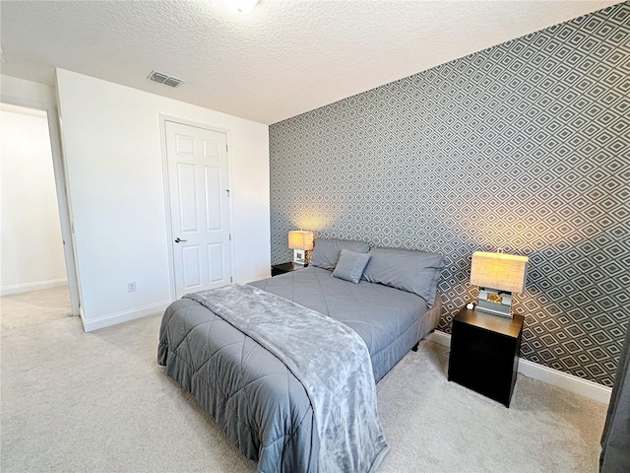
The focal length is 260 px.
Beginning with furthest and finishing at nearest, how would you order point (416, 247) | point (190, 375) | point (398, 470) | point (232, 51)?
1. point (416, 247)
2. point (232, 51)
3. point (190, 375)
4. point (398, 470)

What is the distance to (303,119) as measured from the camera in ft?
11.8

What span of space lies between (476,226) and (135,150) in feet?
11.9

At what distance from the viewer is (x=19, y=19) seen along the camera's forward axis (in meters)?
1.75

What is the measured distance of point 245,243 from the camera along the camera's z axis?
4.10m

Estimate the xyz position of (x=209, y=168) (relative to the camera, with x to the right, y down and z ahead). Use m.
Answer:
(-1.46, -0.94, 3.57)

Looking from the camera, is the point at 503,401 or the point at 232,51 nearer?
the point at 503,401

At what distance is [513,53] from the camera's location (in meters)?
2.00

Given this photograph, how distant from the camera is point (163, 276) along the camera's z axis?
129 inches

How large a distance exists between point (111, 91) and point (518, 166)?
3.93 meters

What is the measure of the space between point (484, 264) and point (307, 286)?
1.44 meters

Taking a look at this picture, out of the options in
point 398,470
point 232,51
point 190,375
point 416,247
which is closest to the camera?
point 398,470

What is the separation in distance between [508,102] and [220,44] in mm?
2316

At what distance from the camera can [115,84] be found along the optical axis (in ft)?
8.96

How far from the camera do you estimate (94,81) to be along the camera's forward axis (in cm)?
261

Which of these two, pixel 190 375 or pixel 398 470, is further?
pixel 190 375

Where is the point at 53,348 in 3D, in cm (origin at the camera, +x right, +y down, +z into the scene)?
(-244, 104, 242)

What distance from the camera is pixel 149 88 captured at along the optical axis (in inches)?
112

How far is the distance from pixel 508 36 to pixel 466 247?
1662mm

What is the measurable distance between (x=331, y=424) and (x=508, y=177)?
86.4 inches

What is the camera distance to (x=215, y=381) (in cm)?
148

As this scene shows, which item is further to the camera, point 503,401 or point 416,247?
point 416,247

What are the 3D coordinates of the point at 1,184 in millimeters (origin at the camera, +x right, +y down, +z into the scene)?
(-4396, -725, 3629)
